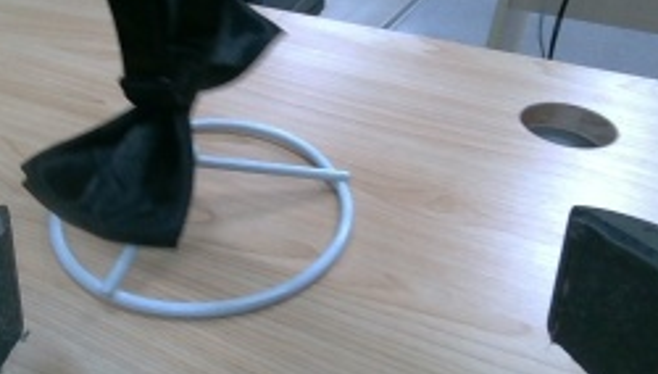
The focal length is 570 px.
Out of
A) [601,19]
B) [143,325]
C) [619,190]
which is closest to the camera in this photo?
[143,325]

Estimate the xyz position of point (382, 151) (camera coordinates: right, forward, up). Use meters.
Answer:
(0.026, 0.305, 0.018)

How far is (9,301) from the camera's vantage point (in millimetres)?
84

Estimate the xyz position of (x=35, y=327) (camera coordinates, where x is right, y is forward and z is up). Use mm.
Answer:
(-108, 195, -52)

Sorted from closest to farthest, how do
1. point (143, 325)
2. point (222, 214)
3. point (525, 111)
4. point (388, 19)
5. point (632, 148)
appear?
point (143, 325), point (222, 214), point (632, 148), point (525, 111), point (388, 19)

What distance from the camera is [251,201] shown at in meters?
0.263

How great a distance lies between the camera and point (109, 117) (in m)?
0.315

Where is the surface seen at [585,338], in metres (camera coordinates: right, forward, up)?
(0.039, 0.094, -0.023)

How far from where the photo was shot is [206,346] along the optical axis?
198 mm

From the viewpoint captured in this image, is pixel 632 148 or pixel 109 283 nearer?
pixel 109 283

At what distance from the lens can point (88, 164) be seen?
0.525 feet

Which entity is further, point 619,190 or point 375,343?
point 619,190

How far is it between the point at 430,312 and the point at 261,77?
0.653 feet

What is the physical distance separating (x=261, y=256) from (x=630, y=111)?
0.792ft

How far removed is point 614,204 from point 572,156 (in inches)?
1.51

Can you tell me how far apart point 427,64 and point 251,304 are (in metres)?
0.237

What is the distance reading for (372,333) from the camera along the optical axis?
211mm

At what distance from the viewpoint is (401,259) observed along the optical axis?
0.242 m

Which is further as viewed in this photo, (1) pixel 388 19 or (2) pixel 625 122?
(1) pixel 388 19

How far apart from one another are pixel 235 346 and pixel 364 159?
0.430 ft

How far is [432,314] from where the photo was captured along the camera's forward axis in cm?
22.0

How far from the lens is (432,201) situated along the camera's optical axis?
274 mm

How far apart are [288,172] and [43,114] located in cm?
15.8
